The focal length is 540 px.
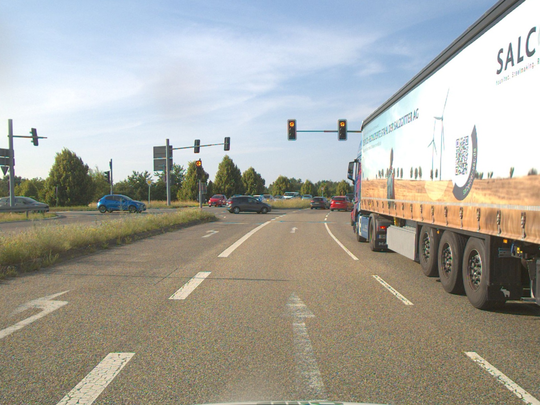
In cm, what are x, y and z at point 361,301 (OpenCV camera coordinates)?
(138, 141, 816)

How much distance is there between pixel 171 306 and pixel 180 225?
18.9 meters

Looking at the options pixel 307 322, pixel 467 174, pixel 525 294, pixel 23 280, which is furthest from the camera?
pixel 23 280

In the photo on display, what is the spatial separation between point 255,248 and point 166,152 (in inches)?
1827

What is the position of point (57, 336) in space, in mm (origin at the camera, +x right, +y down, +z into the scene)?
(-2307, 1382, 5916)

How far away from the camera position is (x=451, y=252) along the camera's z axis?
30.2 feet

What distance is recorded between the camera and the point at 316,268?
39.3ft

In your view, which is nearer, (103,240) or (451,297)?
(451,297)

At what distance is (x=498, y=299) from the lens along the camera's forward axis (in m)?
7.15

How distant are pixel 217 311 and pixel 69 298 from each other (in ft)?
7.94

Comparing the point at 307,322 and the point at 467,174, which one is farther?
the point at 467,174

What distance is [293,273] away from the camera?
36.3 ft

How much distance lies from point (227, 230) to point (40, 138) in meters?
29.2

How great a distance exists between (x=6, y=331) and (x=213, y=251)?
924cm

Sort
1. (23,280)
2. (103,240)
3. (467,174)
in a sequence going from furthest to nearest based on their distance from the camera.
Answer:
(103,240), (23,280), (467,174)

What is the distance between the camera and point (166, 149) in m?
61.1

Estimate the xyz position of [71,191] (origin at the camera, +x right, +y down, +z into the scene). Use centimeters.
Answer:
(-2573, -139, 7053)

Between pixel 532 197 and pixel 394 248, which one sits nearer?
pixel 532 197

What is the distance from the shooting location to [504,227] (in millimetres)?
6818

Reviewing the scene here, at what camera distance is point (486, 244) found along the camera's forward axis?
24.8 feet

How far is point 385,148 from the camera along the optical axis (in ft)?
47.3

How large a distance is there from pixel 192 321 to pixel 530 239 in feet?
13.3

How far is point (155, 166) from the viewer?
62063mm
